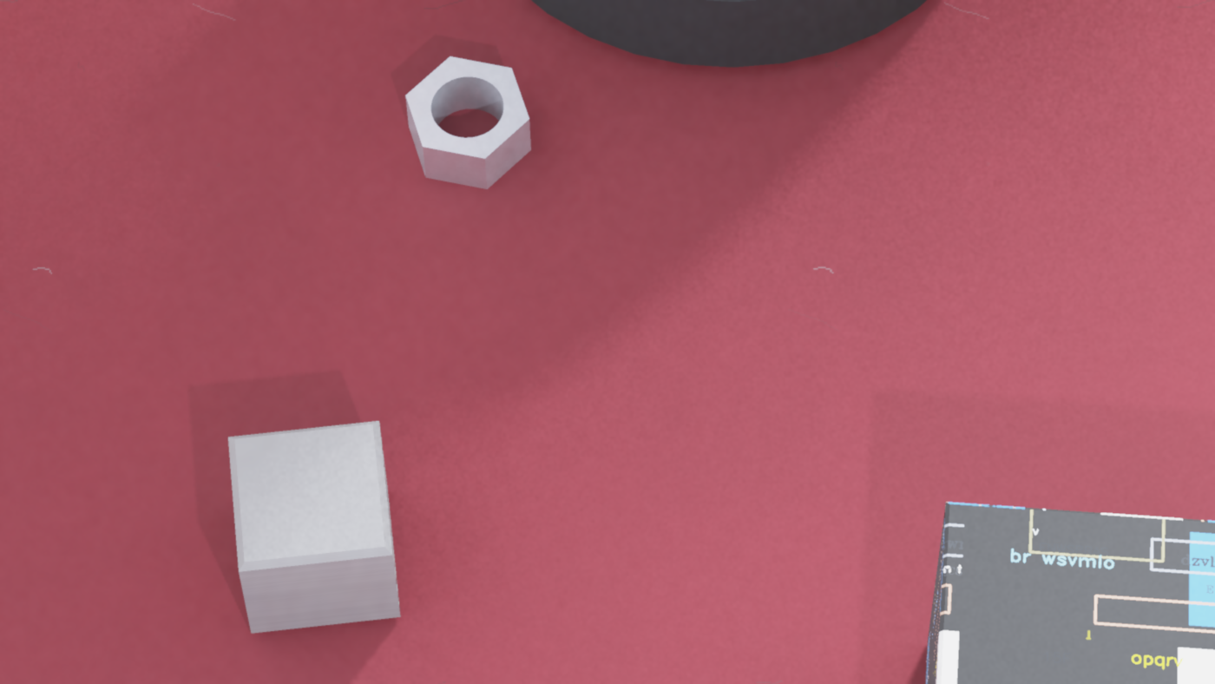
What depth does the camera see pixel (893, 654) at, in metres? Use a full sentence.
Pixel (893, 654) appears at a camera distance of 0.875m.
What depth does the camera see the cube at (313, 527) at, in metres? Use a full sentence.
The cube at (313, 527) appears at a camera distance of 0.855m.
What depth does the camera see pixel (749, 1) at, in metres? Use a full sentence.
Pixel (749, 1) appears at a camera distance of 0.924m.
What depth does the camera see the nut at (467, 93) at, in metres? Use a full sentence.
The nut at (467, 93) appears at a camera distance of 0.941m.
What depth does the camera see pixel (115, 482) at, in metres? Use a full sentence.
Pixel (115, 482) appears at a camera distance of 0.898m.
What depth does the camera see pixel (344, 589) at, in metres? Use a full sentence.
Pixel (344, 589) appears at a camera distance of 0.865m.
